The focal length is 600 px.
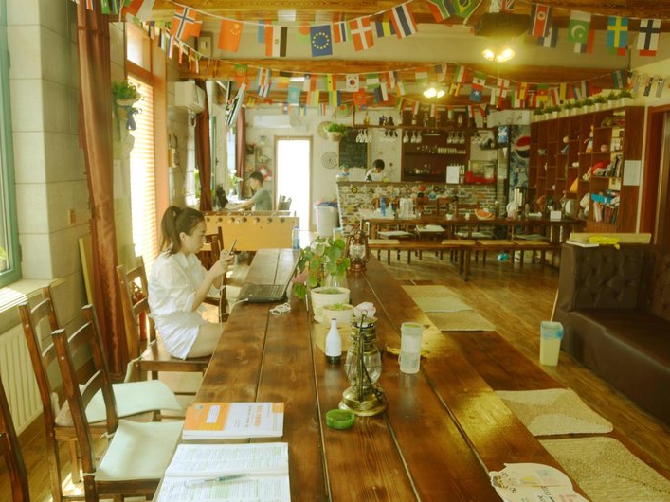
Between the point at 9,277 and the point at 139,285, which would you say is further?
the point at 139,285

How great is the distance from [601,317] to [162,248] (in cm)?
318

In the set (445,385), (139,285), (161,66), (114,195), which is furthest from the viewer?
(161,66)

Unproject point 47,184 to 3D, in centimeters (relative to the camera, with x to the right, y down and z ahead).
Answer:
(-174, -40, 359)

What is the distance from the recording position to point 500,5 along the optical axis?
17.4 feet

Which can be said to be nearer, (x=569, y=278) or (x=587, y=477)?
(x=587, y=477)

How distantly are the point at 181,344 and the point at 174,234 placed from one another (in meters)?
0.61

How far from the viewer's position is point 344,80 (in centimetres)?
825

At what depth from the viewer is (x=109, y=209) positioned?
412cm

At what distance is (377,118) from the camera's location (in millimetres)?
14932

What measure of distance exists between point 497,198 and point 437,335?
33.2ft

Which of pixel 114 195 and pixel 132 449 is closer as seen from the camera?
pixel 132 449

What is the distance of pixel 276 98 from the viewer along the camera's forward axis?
44.2 feet

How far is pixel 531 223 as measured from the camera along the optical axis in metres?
8.53

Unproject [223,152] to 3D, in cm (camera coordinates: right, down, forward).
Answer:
(-214, -187, 1139)

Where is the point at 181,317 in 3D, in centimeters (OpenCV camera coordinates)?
(-83, 36, 323)

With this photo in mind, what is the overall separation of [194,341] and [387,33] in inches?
137

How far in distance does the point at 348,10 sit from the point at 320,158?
9411 mm

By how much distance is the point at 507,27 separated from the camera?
499 centimetres

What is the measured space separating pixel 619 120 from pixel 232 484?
8828 mm

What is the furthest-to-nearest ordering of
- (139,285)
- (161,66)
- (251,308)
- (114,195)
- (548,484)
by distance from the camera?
(161,66)
(139,285)
(114,195)
(251,308)
(548,484)

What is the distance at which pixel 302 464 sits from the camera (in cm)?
155

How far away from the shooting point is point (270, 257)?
5.09 m
